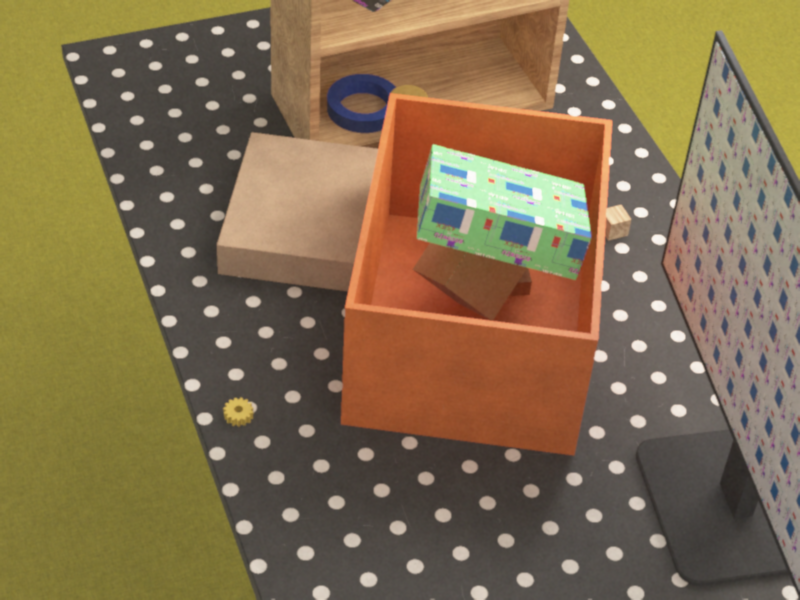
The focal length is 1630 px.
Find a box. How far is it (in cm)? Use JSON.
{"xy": [503, 212], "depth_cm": 198.0}
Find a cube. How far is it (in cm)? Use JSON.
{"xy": [616, 223], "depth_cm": 232.5}
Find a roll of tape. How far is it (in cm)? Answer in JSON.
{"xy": [357, 87], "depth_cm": 251.1}
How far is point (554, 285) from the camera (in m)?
2.275
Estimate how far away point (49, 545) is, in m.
2.878
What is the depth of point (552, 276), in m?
2.287
